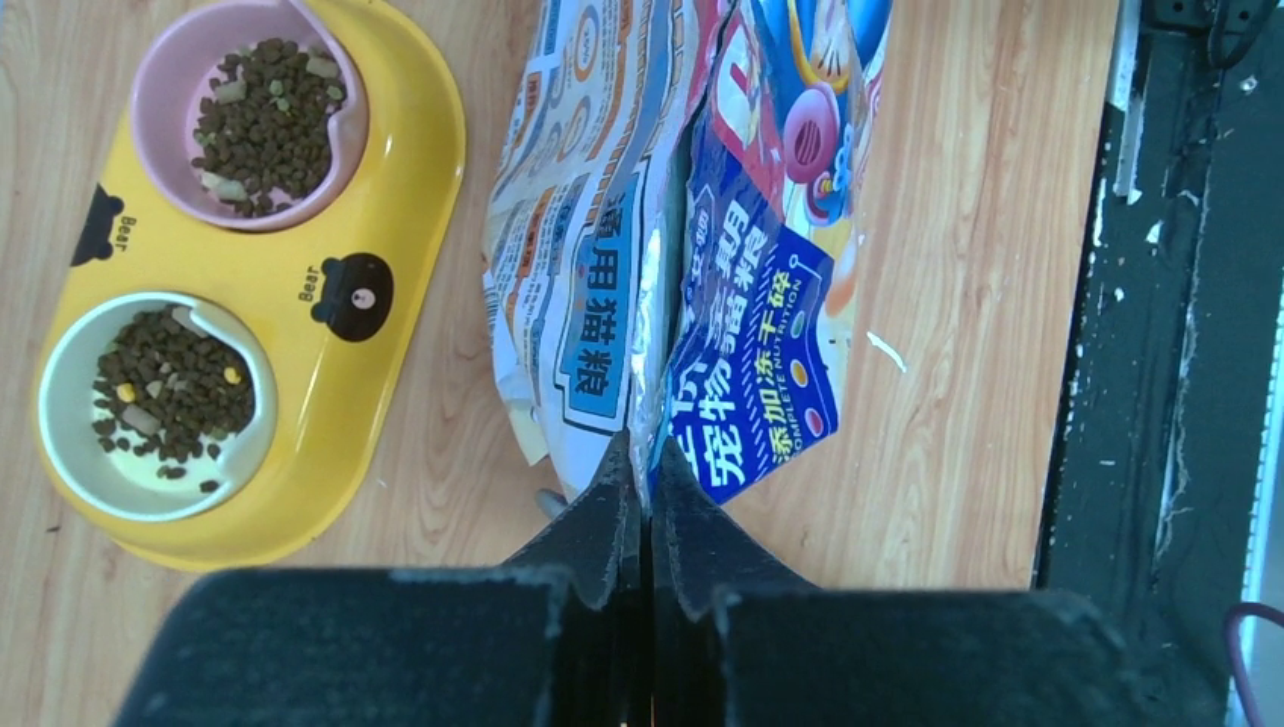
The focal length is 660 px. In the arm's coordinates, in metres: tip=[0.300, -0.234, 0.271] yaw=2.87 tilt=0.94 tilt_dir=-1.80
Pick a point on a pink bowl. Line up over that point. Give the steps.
Pink bowl: at (167, 158)
Going straight down, the gripper lands at: (672, 417)
Offset right in the image ≈ -0.289 m
Offset up in the image ≈ 0.145 m
Image right, in the arm's axes = (cos(yaw), sin(yaw)) = (cos(2.87), sin(2.87)) = (-0.963, 0.268)
Image up, in the arm's axes = (-sin(yaw), cos(yaw)) = (-0.268, -0.963)
Move = offset right × image right + offset up × image up = -0.289 × (-0.963, 0.268) + 0.145 × (-0.268, -0.963) = (0.239, -0.217) m
Target = tip + move = (0.300, -0.234) + (0.239, -0.217) = (0.539, -0.451) m
Distance to move = √(0.239² + (-0.217)²) = 0.323 m
Lined up to begin with (within 0.02 m)? 0.323 ≥ 0.02, so no
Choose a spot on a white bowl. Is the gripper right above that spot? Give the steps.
White bowl: at (130, 496)
Going straight down, the gripper lands at: (672, 417)
Offset right in the image ≈ -0.310 m
Offset up in the image ≈ -0.049 m
Image right, in the arm's axes = (cos(yaw), sin(yaw)) = (cos(2.87), sin(2.87)) = (-0.963, 0.268)
Image up, in the arm's axes = (-sin(yaw), cos(yaw)) = (-0.268, -0.963)
Move = offset right × image right + offset up × image up = -0.310 × (-0.963, 0.268) + (-0.049) × (-0.268, -0.963) = (0.312, -0.036) m
Target = tip + move = (0.300, -0.234) + (0.312, -0.036) = (0.612, -0.270) m
Distance to move = √(0.312² + (-0.036)²) = 0.314 m
Lined up (within 0.02 m)? 0.314 ≥ 0.02, so no
